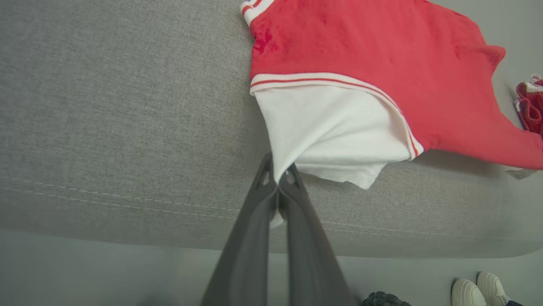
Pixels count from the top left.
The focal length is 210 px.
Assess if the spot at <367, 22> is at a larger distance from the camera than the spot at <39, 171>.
yes
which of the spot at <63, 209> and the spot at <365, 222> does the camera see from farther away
the spot at <365, 222>
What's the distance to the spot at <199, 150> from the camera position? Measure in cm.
15.5 centimetres
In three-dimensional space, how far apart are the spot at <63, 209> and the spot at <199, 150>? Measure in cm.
10.3 centimetres
